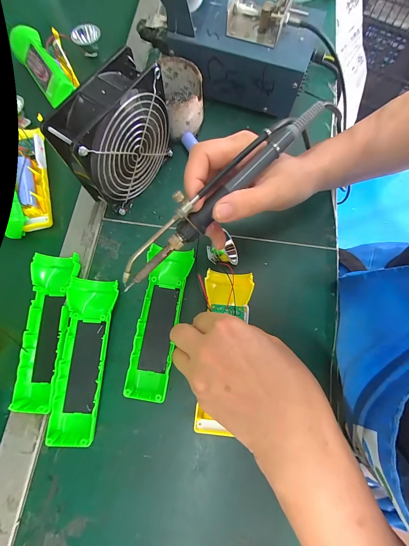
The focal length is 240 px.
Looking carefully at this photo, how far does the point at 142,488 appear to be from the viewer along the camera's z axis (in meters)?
0.237

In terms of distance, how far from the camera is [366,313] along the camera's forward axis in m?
0.209

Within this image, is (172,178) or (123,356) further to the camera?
(172,178)

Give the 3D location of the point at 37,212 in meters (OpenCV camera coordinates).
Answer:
(-0.211, -0.076, 0.306)

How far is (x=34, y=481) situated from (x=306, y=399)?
27.9 cm

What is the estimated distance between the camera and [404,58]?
3.018 feet

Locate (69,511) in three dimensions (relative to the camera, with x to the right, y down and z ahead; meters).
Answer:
(-0.128, 0.226, 0.230)

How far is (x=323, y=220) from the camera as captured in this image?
1.017ft

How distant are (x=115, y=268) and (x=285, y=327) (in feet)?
0.698

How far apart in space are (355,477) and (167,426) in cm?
17.5

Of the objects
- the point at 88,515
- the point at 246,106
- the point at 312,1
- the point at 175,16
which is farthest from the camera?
the point at 312,1

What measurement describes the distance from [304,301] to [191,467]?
0.690 feet

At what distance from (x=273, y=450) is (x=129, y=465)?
6.84 inches

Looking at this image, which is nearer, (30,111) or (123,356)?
(123,356)

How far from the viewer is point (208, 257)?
0.281 meters

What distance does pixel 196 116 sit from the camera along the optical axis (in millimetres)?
318

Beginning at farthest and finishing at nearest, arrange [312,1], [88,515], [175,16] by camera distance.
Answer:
[312,1] → [175,16] → [88,515]

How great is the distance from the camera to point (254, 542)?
0.224 metres

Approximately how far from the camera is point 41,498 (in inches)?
9.23

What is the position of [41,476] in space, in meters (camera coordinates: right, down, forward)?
(-0.162, 0.202, 0.239)

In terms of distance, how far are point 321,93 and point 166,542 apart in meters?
0.580

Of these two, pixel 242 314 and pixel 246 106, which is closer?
pixel 242 314

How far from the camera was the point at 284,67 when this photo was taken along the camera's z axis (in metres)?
0.285
